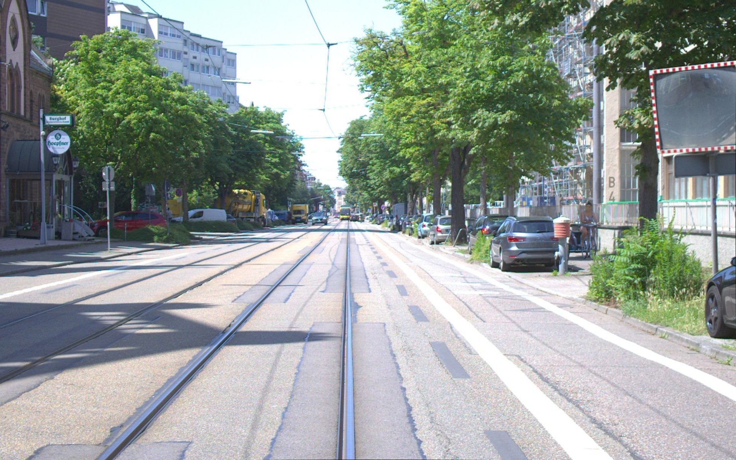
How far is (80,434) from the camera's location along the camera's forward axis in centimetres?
879

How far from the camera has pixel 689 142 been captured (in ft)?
56.9

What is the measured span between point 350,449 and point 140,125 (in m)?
58.9

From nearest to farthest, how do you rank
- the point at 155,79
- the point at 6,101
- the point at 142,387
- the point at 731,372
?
1. the point at 142,387
2. the point at 731,372
3. the point at 6,101
4. the point at 155,79

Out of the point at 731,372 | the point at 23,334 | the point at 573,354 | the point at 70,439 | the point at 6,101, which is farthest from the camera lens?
the point at 6,101

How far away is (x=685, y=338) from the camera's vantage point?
15827mm

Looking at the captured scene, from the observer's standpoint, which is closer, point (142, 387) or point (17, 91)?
point (142, 387)

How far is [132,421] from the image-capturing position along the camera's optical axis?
9.46 metres

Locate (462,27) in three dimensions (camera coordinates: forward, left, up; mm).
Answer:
(49000, -3634, 7337)

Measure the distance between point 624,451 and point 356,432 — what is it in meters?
1.86

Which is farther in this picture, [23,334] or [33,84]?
[33,84]

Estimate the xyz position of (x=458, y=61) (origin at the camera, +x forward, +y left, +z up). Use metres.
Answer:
(48.67, -3.45, 6.03)

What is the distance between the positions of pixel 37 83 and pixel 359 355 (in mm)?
49063

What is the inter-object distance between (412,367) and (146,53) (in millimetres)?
57343

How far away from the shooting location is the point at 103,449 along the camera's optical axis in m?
8.33

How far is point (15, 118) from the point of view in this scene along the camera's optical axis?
5564cm

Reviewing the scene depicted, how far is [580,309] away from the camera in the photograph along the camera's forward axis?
20.9m

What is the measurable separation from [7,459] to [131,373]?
13.0 ft

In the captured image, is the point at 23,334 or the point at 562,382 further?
the point at 23,334

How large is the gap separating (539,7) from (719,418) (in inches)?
556

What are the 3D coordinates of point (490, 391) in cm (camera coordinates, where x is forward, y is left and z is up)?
(1117, -107, -141)

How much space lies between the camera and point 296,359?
13331 millimetres

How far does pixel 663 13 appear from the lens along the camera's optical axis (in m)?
22.7
